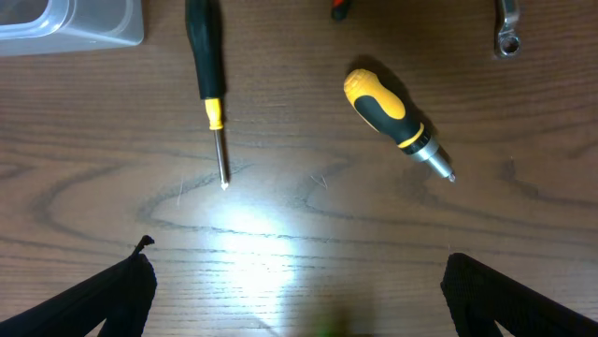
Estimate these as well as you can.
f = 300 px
Q1. Suppose the picture is rotated 270 degrees clockwise. Is the container at (47, 26) then in the top or bottom half?
A1. Bottom.

Q2. If the image were rotated by two quarter turns, would the container at (47, 26) sit on the left or right?
A2. Right.

